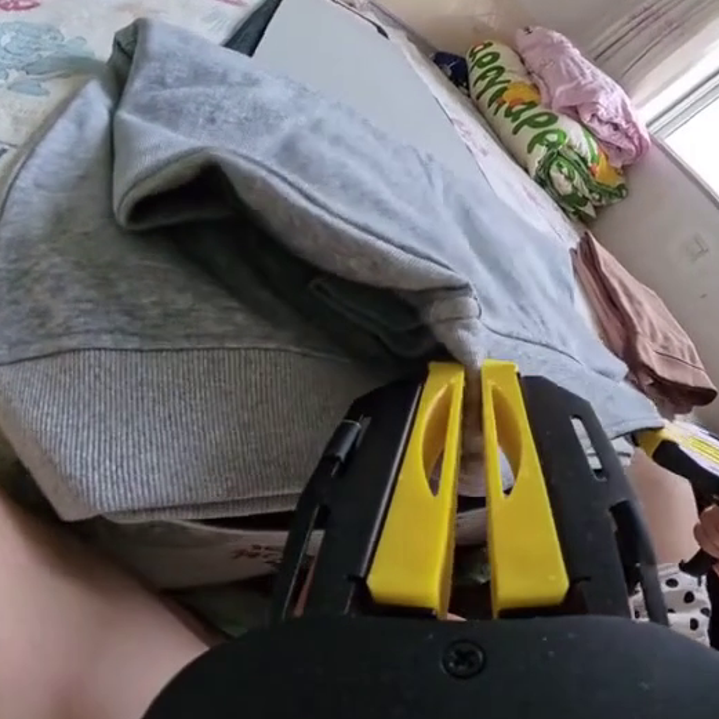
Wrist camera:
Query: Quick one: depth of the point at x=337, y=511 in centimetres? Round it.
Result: It's about 8 centimetres away.
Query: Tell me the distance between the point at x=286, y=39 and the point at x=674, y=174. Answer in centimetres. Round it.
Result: roughly 157 centimetres
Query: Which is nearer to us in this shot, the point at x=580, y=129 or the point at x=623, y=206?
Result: That would be the point at x=580, y=129.
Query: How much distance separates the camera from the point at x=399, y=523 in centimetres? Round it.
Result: Somewhere near 7 centimetres.
